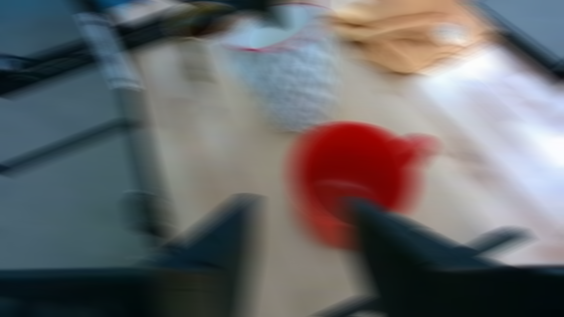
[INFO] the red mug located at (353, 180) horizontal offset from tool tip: Right by 60 millimetres
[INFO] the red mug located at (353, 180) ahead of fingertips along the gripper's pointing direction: 158 millimetres
